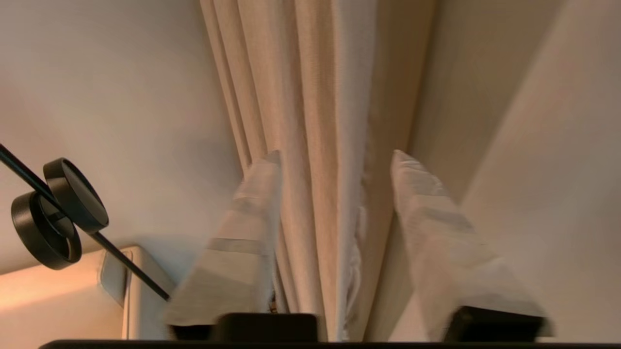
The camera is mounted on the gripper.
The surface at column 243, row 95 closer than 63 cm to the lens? yes
